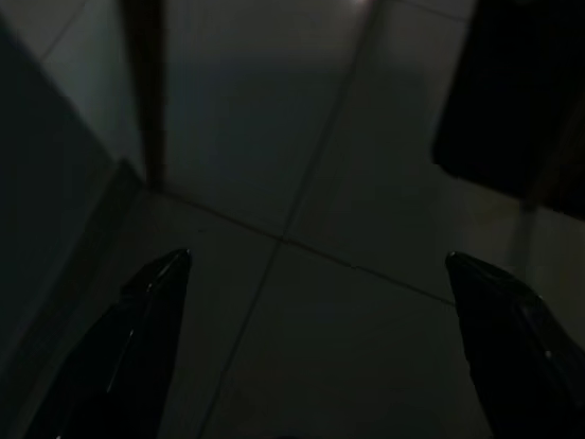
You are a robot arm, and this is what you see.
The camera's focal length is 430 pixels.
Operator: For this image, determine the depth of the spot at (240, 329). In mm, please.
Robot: 696
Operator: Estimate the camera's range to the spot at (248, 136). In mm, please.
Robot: 835
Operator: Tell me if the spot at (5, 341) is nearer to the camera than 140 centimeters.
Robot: yes
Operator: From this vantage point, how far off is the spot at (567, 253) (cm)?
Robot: 79.9
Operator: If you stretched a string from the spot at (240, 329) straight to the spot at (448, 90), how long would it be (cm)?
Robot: 64.6
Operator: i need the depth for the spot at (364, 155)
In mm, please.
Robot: 840
